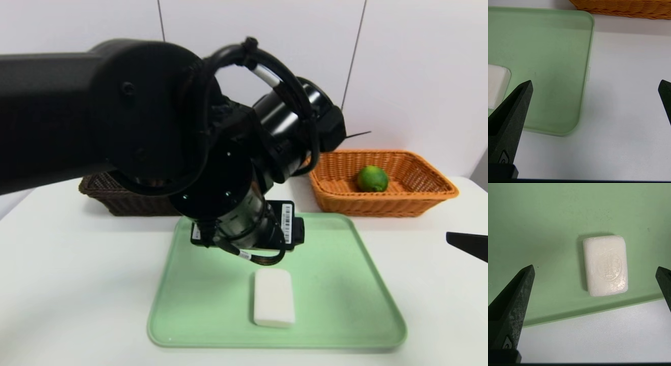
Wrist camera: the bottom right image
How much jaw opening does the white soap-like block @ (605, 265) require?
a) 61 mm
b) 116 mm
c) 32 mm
a
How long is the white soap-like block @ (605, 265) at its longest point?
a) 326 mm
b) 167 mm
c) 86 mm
c
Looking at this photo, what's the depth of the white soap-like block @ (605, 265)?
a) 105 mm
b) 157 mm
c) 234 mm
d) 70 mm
c
